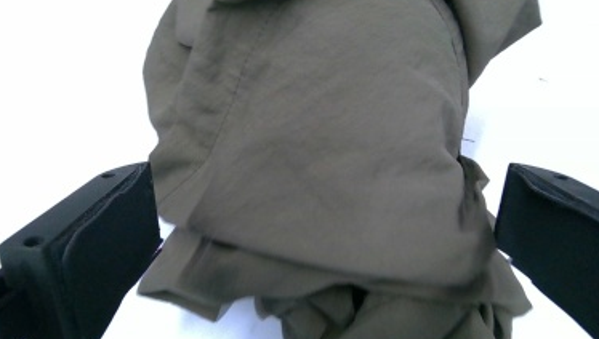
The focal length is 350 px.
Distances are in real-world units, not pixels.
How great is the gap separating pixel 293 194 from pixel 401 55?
41mm

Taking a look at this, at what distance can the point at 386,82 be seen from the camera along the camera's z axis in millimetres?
79

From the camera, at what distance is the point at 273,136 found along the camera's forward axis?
8.0 centimetres

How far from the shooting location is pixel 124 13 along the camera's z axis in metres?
0.219

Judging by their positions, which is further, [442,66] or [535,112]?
[535,112]

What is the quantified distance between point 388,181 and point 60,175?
0.184 metres

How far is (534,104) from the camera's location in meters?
0.190

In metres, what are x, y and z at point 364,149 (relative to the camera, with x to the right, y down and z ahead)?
(0.014, -0.004, 0.076)

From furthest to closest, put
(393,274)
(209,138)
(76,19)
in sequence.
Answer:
1. (76,19)
2. (209,138)
3. (393,274)

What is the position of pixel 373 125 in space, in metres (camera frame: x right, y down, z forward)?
(0.016, -0.010, 0.077)

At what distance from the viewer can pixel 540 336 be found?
0.500 feet

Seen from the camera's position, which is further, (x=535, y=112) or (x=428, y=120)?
(x=535, y=112)

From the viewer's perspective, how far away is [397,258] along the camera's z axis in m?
0.071

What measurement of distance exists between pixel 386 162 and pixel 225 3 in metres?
0.059

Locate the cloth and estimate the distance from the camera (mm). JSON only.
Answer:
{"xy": [313, 160], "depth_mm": 78}

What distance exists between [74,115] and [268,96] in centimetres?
16.5

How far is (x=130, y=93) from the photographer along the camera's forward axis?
0.655 feet

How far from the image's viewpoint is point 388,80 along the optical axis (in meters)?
0.079
